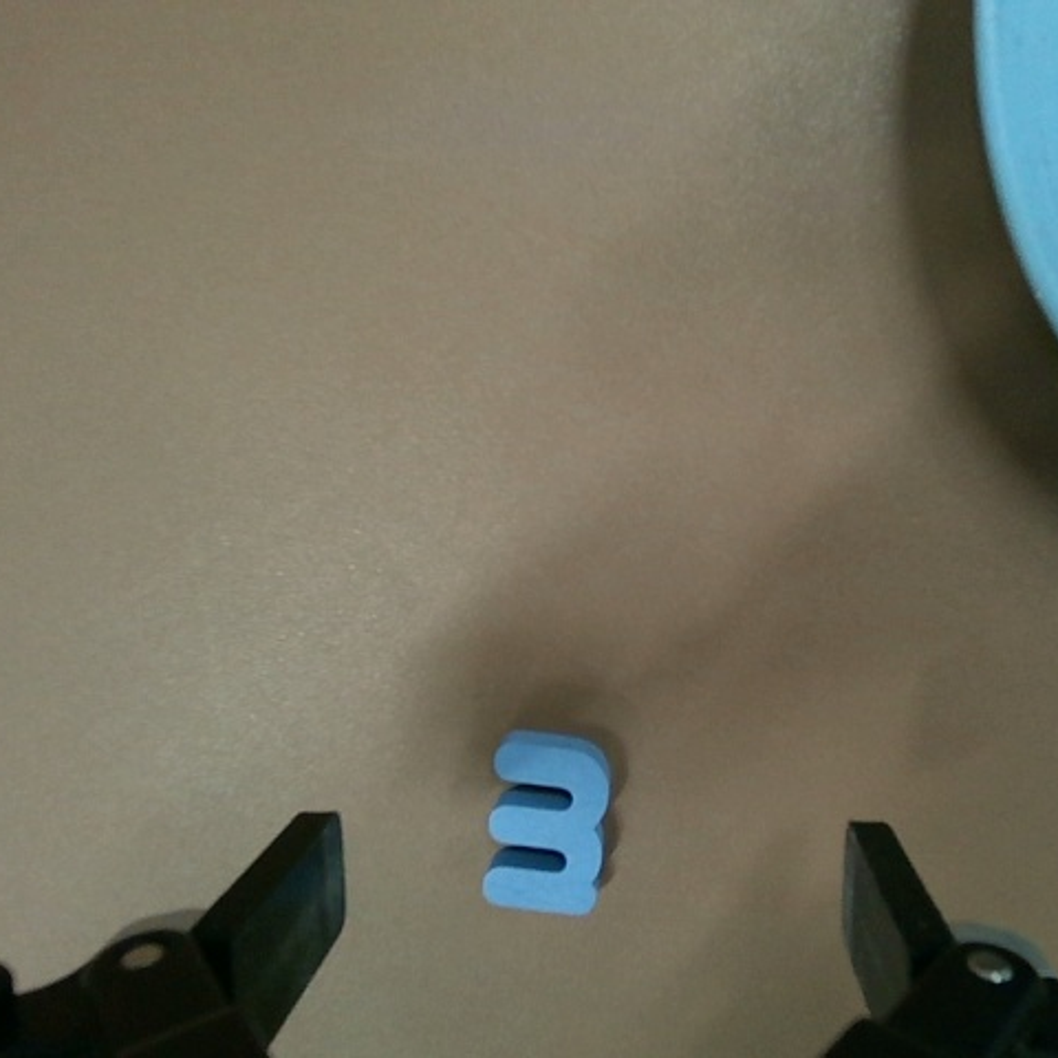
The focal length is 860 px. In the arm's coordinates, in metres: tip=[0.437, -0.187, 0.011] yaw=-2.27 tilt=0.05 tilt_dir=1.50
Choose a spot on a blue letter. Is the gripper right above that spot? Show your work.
Blue letter: pixel (543, 823)
Spot straight below the gripper: (600, 835)
Gap right in the picture ~ -0.011 m
Gap up in the picture ~ 0.002 m
Picture right, in the arm's axes = (cos(yaw), sin(yaw)) = (cos(-2.27), sin(-2.27)) = (-0.644, -0.765)
Picture up, in the arm's axes = (-sin(yaw), cos(yaw)) = (0.765, -0.644)
Move = gap right * picture right + gap up * picture up = -0.011 * (-0.644, -0.765) + 0.002 * (0.765, -0.644) = (0.009, 0.007) m
New position = tip + move = (0.437, -0.187) + (0.009, 0.007) = (0.446, -0.180) m
Length of the move = sqrt(0.009**2 + 0.007**2) = 0.011 m
Lined up (within 0.02 m)? 0.011 < 0.02, so yes
